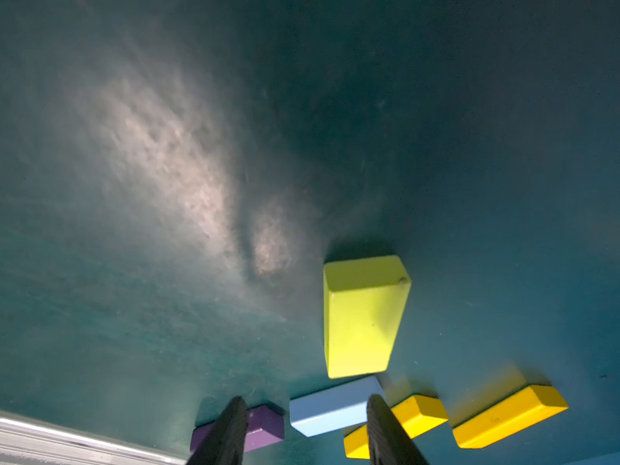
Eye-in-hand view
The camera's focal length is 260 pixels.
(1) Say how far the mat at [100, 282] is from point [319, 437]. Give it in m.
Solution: 0.227
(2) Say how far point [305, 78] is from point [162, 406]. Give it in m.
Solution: 0.202
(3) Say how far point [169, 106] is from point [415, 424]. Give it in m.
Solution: 0.224
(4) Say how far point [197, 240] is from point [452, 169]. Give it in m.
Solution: 0.086
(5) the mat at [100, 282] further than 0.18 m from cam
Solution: no
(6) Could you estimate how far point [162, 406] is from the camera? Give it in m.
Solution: 0.168
